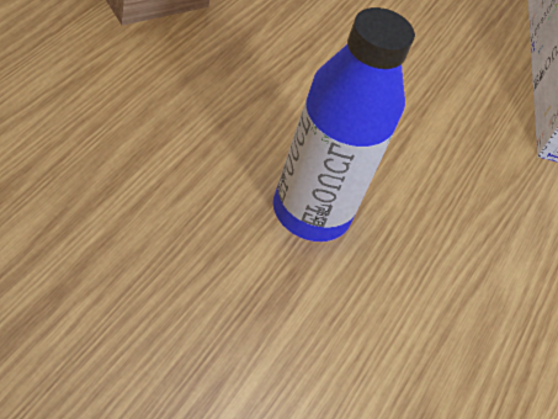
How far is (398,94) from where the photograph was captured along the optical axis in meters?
0.421

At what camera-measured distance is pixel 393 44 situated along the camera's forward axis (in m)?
0.395

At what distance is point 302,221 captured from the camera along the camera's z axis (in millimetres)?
487

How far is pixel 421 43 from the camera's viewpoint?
2.070ft

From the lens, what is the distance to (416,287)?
0.495 metres

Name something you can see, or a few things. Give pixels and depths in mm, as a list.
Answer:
- bottle (345, 127): 423 mm

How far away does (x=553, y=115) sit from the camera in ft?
1.869

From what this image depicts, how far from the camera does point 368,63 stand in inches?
15.78

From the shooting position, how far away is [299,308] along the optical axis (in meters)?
0.470
